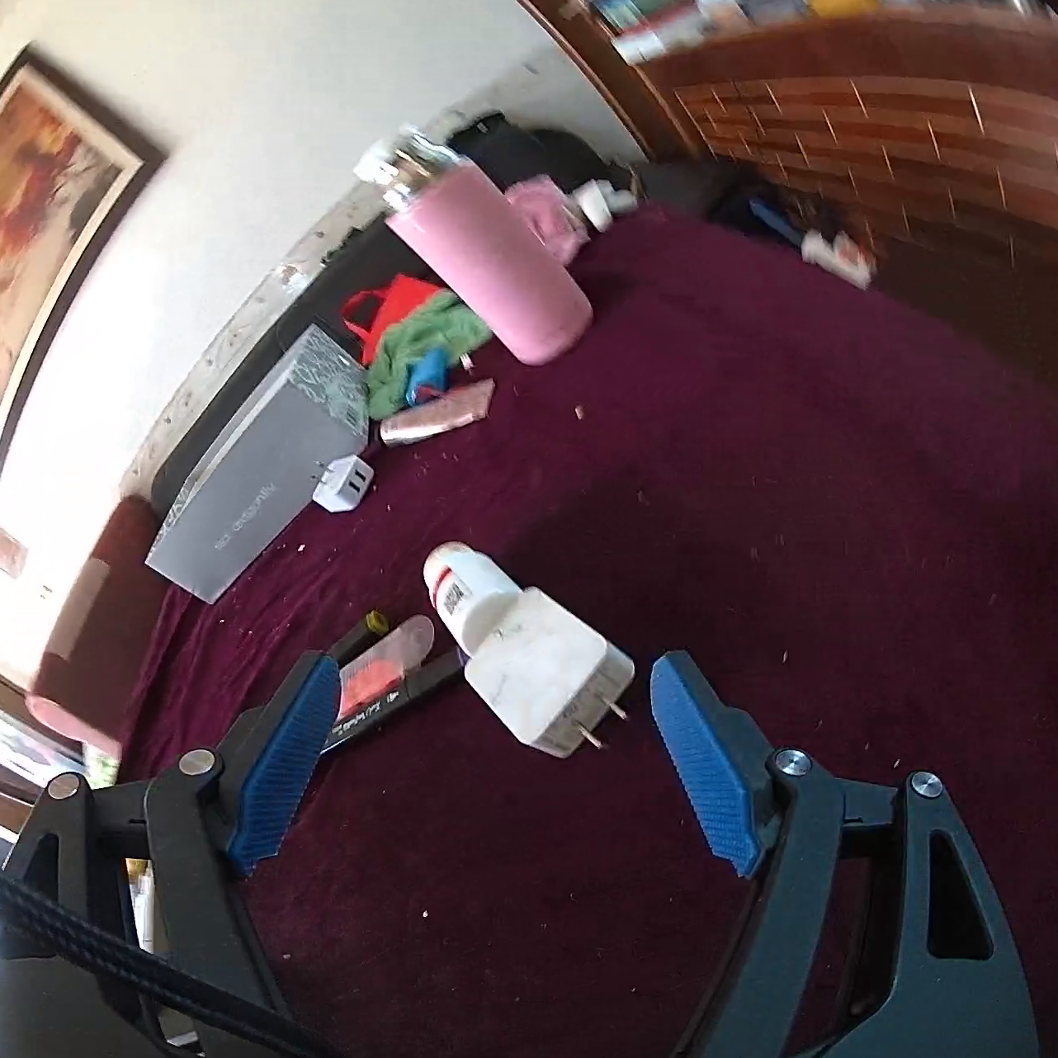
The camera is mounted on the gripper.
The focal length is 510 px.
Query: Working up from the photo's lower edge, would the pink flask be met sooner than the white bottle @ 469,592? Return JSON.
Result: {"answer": "no"}
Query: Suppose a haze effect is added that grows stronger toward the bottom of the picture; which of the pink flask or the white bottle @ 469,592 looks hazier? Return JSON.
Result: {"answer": "the white bottle"}
